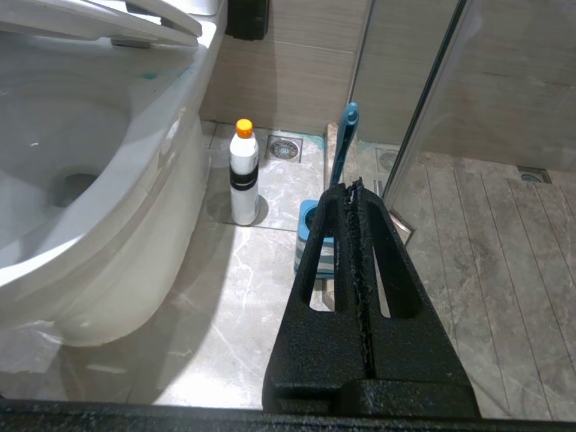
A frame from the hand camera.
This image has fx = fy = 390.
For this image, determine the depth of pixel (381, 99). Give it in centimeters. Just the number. 102.6
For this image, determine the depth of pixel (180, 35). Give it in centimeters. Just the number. 61.6
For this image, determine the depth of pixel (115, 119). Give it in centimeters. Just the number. 64.9
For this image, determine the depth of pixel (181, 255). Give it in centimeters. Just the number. 84.6
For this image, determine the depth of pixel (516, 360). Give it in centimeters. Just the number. 73.0
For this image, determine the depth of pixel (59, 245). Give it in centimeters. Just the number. 42.3
